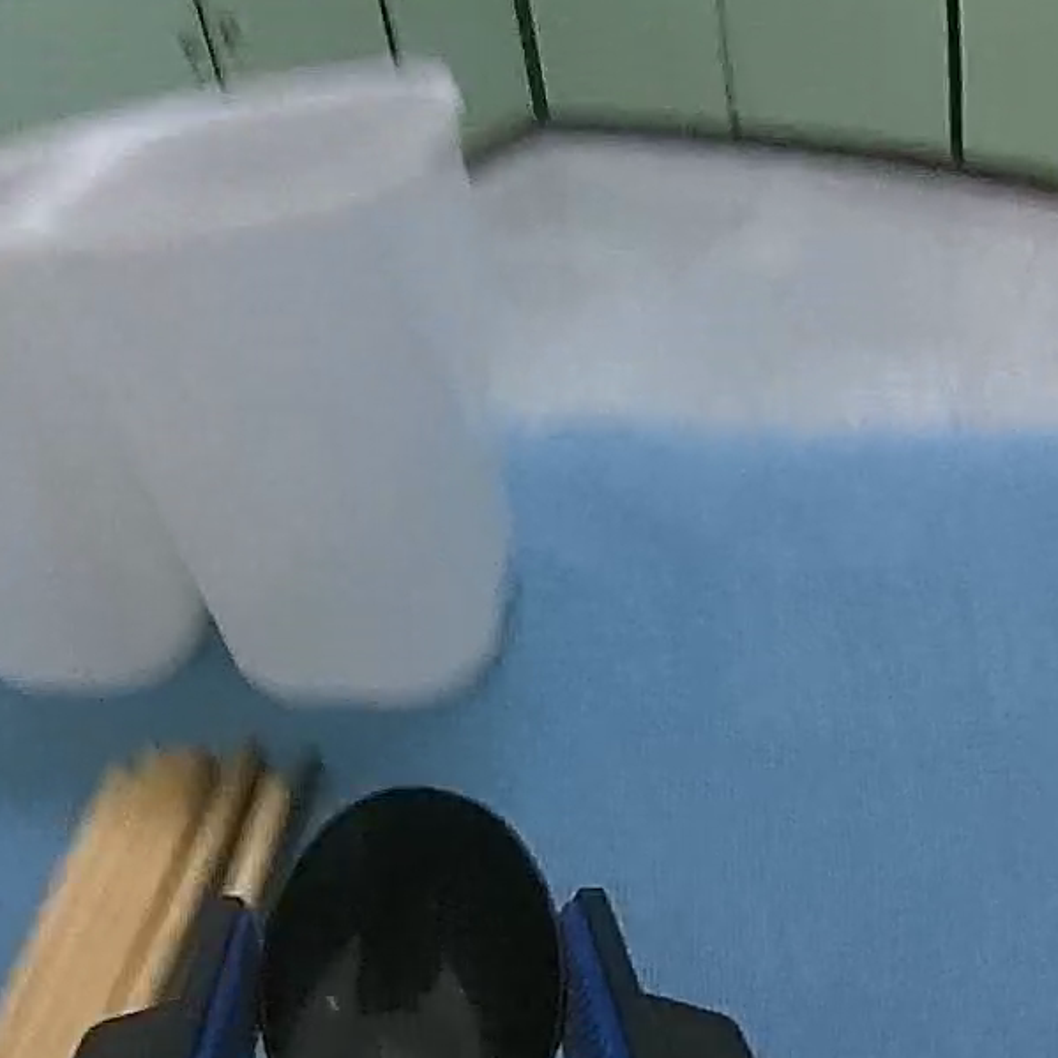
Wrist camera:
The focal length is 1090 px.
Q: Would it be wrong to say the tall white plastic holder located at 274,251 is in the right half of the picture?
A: yes
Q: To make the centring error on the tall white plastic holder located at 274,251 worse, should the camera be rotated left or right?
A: right
